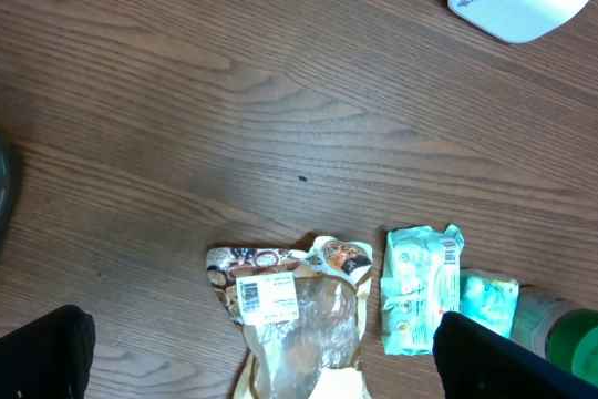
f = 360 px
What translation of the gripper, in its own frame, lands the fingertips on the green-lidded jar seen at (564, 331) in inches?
Right by 10.1 inches, down by 6.3 inches and forward by 6.0 inches.
